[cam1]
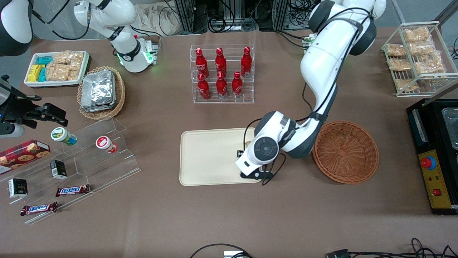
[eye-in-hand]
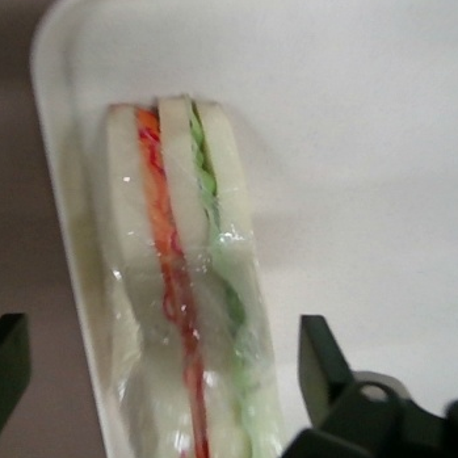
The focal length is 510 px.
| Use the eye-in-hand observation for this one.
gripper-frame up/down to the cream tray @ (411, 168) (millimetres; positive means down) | -39 |
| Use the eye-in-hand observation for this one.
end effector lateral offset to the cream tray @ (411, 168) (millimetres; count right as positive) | 105 |
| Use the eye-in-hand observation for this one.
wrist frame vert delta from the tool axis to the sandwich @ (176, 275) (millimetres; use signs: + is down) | -13 |
